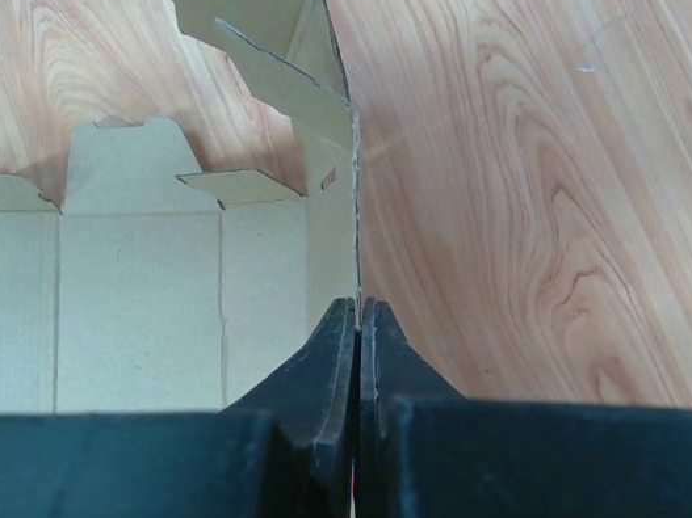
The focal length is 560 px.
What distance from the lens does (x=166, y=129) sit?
0.945 feet

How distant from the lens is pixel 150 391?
284 mm

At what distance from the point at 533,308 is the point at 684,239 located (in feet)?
0.239

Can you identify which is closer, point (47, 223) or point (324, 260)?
point (324, 260)

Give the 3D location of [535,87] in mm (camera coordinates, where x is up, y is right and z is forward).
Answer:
(80, 88, 259)

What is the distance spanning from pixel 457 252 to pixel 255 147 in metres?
0.112

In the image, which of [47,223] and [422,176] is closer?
[422,176]

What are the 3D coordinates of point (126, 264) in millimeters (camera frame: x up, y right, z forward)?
(-3, -112, 290)

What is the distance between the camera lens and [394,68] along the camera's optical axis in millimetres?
270

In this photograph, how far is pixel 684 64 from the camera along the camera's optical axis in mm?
248

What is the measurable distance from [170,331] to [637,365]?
0.221m

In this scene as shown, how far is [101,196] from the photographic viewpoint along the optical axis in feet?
0.963

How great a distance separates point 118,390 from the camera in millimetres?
286

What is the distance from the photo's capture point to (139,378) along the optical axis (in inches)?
11.23

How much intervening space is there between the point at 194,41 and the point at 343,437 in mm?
265

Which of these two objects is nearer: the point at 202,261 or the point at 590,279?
the point at 590,279

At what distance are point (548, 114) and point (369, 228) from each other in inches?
3.87

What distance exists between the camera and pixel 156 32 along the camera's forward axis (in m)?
0.291

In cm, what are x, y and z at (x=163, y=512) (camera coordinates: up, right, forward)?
(-1.4, -1.0, 3.1)

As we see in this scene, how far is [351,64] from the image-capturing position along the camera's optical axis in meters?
0.274
